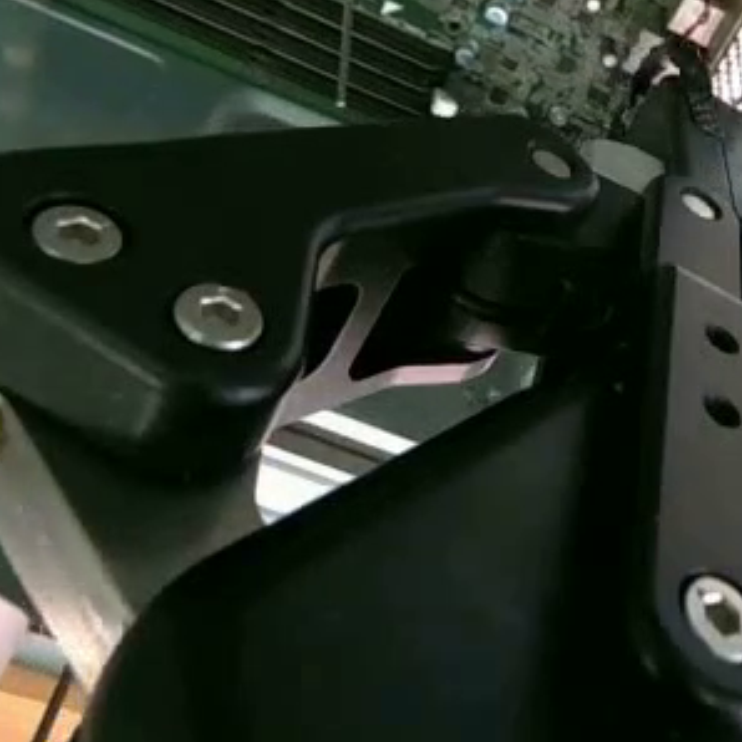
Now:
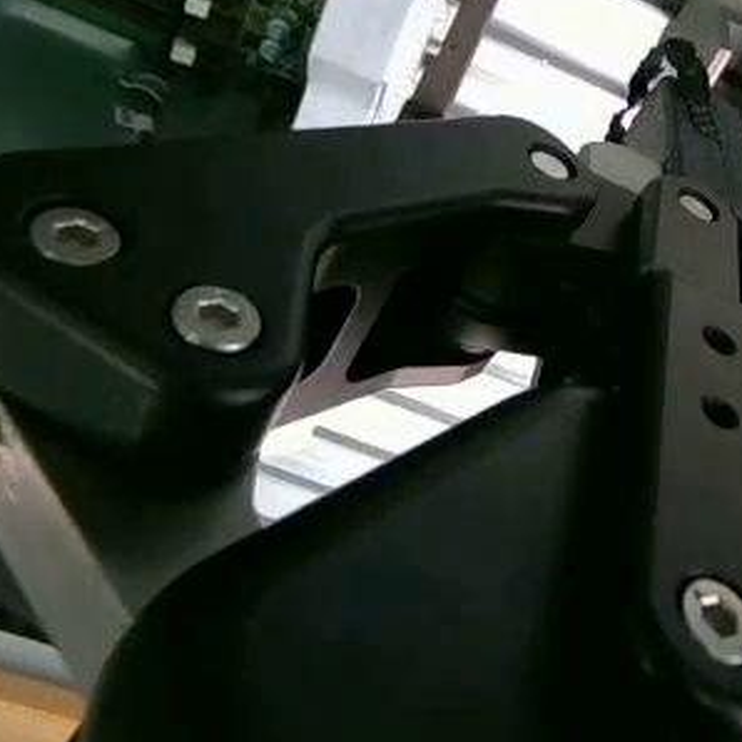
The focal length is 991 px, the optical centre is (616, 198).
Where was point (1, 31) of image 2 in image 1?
[256, 130]
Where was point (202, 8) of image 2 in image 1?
[449, 110]
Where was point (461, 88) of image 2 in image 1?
hidden
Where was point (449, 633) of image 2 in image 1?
on the gripper
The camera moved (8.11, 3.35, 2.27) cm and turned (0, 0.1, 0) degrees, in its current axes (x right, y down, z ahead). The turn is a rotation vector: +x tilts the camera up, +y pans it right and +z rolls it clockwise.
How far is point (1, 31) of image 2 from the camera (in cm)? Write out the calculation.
Same point in image 1: (256, 130)
Lens distortion: too large to triangulate
Depth by eye ≈ 34.2 cm
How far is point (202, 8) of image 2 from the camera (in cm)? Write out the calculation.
Same point in image 1: (449, 110)
Lens distortion: small
Corrected for the turn = (449, 110) rotated by (0, -0.1, 0) degrees = (447, 110)
Disparity in x = 447 − 202 = 245 px
Pixels from centre = 447 − 616 = -169 px
Depth = (focal length × move right − pixels from centre × move ahead) ÷ disparity = (991 × 8.11 − (-169) × 2.27) ÷ 245 = (8037.01 − (-383.63)) ÷ 245 = 8420.64 ÷ 245 = 34.4 cm
